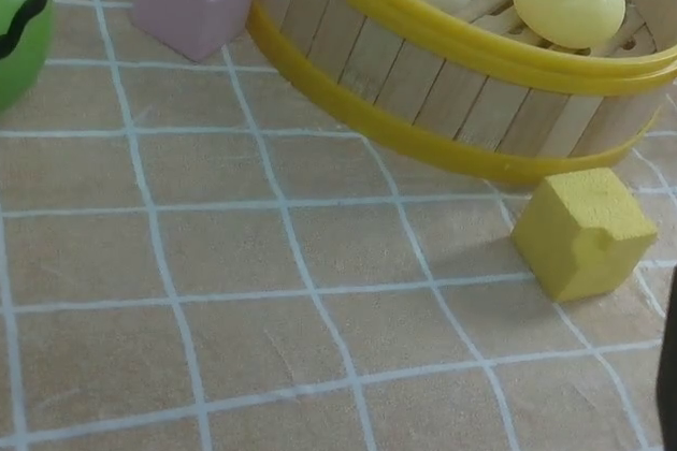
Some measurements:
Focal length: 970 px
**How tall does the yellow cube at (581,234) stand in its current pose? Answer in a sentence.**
It's 3.4 cm tall.

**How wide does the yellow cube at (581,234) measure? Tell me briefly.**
Looks like 4.8 cm.

